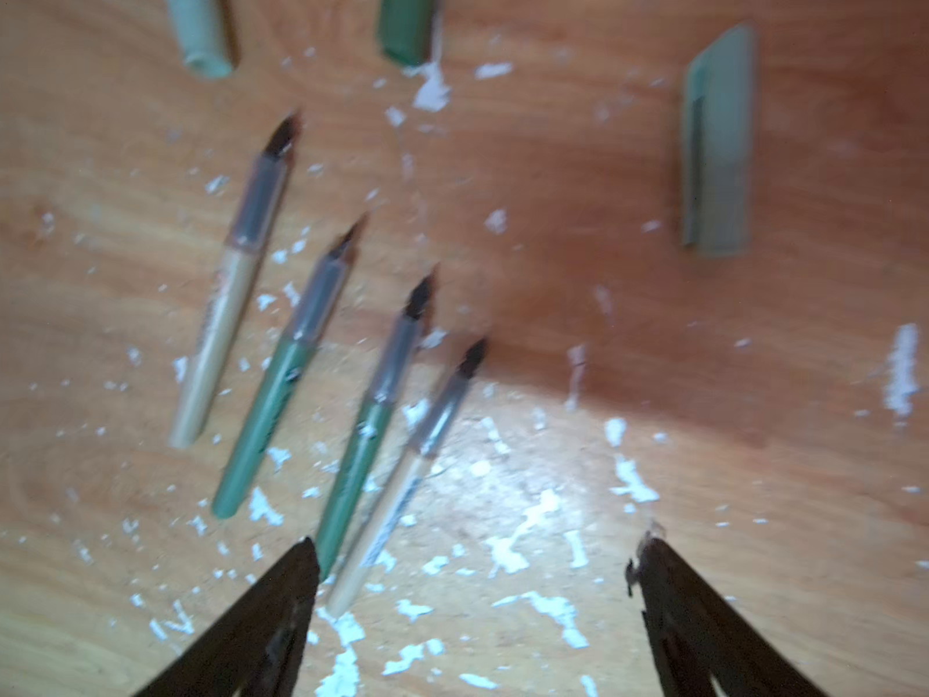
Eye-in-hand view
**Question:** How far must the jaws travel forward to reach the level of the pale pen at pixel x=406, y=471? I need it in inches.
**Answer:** 2.0

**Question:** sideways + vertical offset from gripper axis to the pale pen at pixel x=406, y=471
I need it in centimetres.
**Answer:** left: 2.7, down: 2.3

